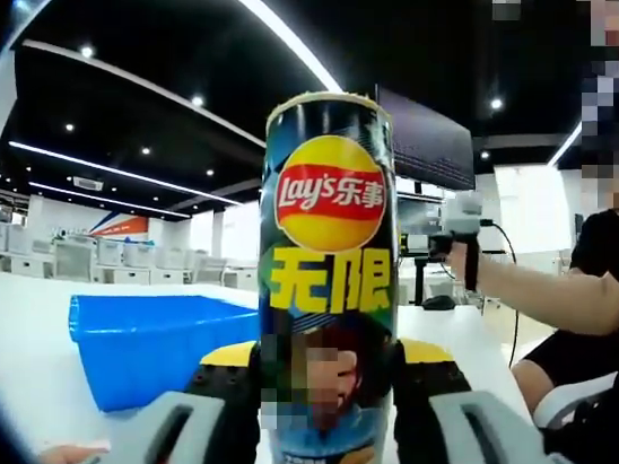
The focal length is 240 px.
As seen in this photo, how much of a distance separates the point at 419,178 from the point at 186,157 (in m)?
4.466

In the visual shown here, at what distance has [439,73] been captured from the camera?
1952 mm

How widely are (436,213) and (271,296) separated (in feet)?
3.301

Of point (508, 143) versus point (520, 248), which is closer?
point (508, 143)

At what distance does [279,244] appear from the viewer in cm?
8.1

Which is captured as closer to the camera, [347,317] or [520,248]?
[347,317]

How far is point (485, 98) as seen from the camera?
210.4cm

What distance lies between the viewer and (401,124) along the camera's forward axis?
31.70 inches

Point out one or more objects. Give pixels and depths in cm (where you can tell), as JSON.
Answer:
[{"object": "white table", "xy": [26, 350]}, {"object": "chip container", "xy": [327, 294], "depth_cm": 7.3}]

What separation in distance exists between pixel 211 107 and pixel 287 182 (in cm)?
346.2

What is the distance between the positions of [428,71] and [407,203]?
2.201 metres

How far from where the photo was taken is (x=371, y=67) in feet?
6.790

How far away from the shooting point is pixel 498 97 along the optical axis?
198.5 centimetres

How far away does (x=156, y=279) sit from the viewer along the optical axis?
6.679 ft

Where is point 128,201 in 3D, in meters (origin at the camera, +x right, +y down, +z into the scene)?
(-5.168, -0.837, 5.241)

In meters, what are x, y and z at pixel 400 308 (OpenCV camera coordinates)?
(0.252, 0.217, 0.606)

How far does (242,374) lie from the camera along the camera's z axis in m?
0.075

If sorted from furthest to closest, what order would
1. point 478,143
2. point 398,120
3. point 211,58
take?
point 478,143
point 211,58
point 398,120
